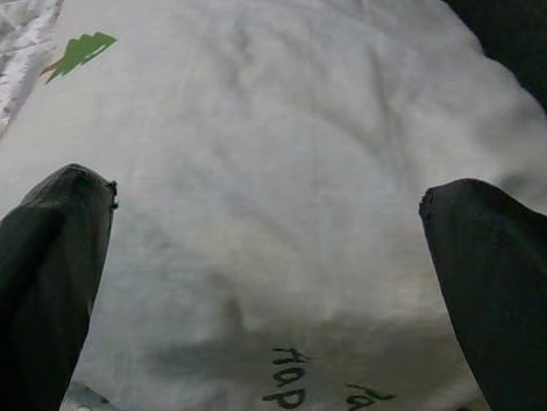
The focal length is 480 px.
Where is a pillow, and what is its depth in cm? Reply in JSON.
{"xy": [290, 71], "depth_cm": 23.2}
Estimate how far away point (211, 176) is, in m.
0.21
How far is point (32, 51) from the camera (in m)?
0.52
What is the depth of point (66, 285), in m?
0.08
